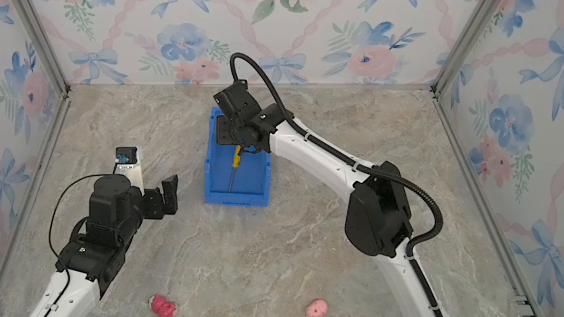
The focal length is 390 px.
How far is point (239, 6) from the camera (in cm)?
104.5
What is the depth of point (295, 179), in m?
1.020
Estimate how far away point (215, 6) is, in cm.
104.7
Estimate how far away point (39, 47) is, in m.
1.099
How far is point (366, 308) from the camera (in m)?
0.827
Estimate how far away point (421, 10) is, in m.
1.048
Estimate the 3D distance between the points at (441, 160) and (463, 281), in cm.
32.1
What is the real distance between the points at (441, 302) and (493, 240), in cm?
22.6
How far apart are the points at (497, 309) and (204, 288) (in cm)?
61.8
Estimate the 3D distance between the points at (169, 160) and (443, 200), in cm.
70.5
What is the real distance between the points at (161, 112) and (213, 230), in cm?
40.1
